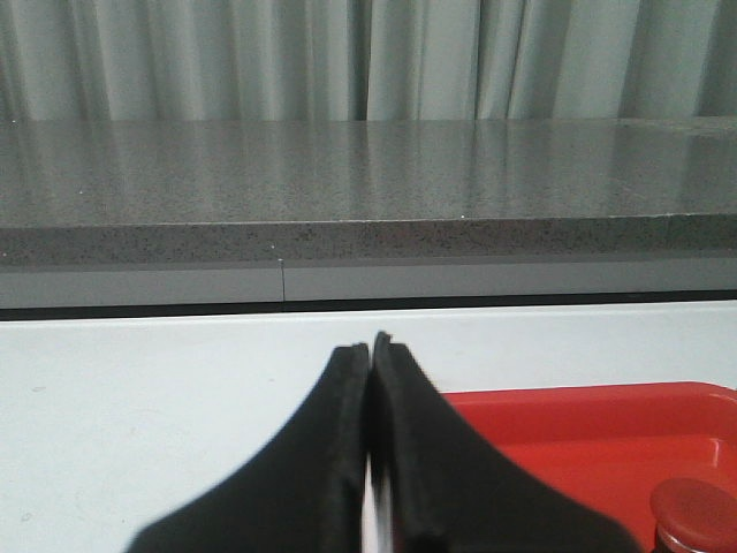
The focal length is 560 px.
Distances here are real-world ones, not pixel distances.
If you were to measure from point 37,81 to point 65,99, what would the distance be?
0.055m

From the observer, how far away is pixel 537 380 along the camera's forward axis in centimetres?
46.0

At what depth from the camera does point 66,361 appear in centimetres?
49.0

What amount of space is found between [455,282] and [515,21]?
2.241ft

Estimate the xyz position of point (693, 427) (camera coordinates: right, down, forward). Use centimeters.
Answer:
(22.3, 12.1, 39.1)

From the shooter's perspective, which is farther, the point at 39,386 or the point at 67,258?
the point at 67,258

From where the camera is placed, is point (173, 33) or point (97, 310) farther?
point (173, 33)

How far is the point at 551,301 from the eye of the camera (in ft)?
1.937

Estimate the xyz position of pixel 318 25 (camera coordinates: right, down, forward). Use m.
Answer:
(-0.095, -0.417, 1.053)

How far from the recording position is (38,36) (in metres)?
1.033

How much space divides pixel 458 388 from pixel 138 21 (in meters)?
0.943

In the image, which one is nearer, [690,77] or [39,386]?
[39,386]

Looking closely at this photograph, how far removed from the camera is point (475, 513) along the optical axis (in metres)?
0.062

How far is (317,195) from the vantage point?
619 millimetres

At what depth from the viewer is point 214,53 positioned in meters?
1.068

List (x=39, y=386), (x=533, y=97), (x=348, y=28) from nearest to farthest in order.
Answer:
(x=39, y=386) < (x=348, y=28) < (x=533, y=97)

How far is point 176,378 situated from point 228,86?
774 millimetres

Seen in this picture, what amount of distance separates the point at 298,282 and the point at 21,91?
2.811ft

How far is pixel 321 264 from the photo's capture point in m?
0.556

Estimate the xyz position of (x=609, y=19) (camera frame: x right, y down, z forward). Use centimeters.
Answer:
(45.7, -44.0, 108.2)

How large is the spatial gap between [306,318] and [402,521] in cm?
50.0

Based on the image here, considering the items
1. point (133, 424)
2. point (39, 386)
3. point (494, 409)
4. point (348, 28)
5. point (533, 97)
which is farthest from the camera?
point (533, 97)

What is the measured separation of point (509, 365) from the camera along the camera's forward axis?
1.574 ft
